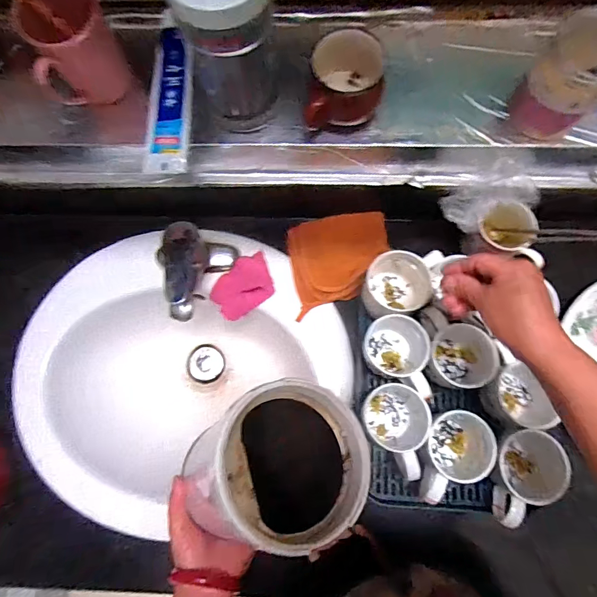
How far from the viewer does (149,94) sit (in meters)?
0.517

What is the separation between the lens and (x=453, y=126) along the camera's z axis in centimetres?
50.4

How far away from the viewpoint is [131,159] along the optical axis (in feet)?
1.723

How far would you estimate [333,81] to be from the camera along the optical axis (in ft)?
1.667

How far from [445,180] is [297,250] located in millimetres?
231

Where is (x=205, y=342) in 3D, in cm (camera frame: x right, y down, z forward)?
(-17.1, 8.1, 74.5)

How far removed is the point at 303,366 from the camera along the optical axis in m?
0.604

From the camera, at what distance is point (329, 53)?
493 mm

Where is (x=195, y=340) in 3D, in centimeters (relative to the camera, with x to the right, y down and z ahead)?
(-18.9, 7.6, 74.3)

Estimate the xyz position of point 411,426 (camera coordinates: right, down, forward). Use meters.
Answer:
(0.152, 0.172, 0.548)

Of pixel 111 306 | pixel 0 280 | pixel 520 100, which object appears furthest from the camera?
pixel 0 280

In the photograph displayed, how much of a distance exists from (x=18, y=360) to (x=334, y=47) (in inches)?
23.88

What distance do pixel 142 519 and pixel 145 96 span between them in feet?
1.883

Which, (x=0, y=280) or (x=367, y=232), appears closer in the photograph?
(x=367, y=232)

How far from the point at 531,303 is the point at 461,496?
31.2 cm

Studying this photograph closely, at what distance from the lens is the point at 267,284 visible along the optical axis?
61.2 centimetres

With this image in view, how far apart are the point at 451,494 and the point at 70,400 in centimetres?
54.6

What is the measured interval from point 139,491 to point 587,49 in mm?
776

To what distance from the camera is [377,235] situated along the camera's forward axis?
0.614 meters

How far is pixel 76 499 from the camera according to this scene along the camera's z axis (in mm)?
545

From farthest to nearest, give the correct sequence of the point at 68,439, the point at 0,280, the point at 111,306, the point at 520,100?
the point at 0,280 > the point at 111,306 > the point at 68,439 > the point at 520,100

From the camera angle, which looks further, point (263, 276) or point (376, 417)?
point (263, 276)

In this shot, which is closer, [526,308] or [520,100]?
[526,308]
